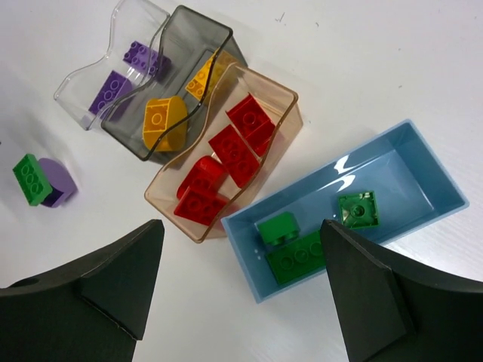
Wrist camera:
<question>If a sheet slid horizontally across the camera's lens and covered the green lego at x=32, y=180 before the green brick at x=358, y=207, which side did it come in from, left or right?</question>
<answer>left</answer>
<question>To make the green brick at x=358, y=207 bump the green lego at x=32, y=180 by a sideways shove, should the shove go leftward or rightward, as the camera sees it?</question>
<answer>leftward</answer>
